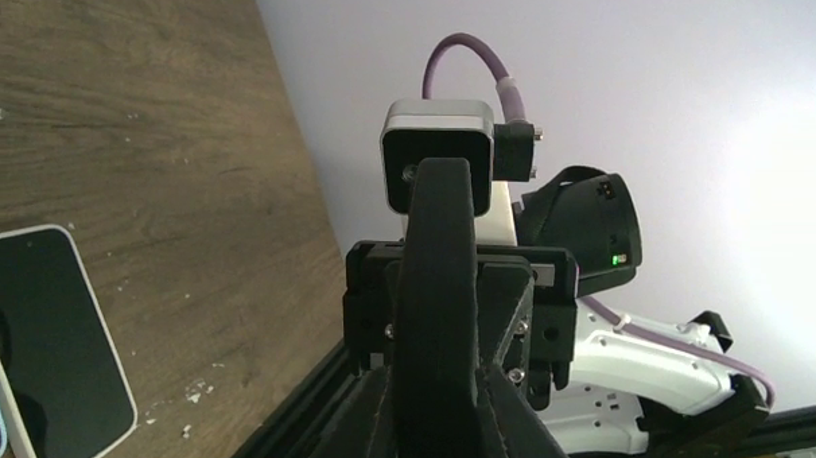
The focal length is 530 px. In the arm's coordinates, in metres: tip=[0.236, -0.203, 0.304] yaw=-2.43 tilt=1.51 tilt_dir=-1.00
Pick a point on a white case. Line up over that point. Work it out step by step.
White case: at (18, 437)
Where the gripper would land: (435, 394)
Offset right in the picture ≈ 0.086 m, after correcting for the viewing angle (in raw pixels, the point is left of the landing spot)
Offset up in the picture ≈ 0.109 m, after correcting for the viewing angle (in raw pixels, the point is below the landing spot)
Picture right, in the arm's axes = (cos(yaw), sin(yaw)) = (cos(-2.43), sin(-2.43)) = (-0.757, -0.653)
Picture up, in the arm's axes = (-sin(yaw), cos(yaw)) = (0.653, -0.757)
Move = offset right * picture right + offset up * picture up = 0.086 * (-0.757, -0.653) + 0.109 * (0.653, -0.757) = (0.006, -0.139) m
Target = tip + move = (0.236, -0.203) + (0.006, -0.139) = (0.242, -0.342) m
Distance to move = sqrt(0.006^2 + (-0.139)^2) = 0.139 m
Lined up already (within 0.02 m)? 0.139 >= 0.02, so no
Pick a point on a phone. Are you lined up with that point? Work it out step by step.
Phone: at (63, 392)
Where the gripper would land: (435, 394)
Offset right in the picture ≈ 0.093 m, after correcting for the viewing angle (in raw pixels, the point is left of the landing spot)
Offset up in the picture ≈ 0.142 m
Picture right, in the arm's axes = (cos(yaw), sin(yaw)) = (cos(-2.43), sin(-2.43)) = (-0.757, -0.653)
Picture up, in the arm's axes = (-sin(yaw), cos(yaw)) = (0.653, -0.757)
Move = offset right * picture right + offset up * picture up = 0.093 * (-0.757, -0.653) + 0.142 * (0.653, -0.757) = (0.022, -0.168) m
Target = tip + move = (0.236, -0.203) + (0.022, -0.168) = (0.258, -0.371) m
Distance to move = sqrt(0.022^2 + (-0.168)^2) = 0.169 m
Lined up (within 0.02 m)? 0.169 >= 0.02, so no
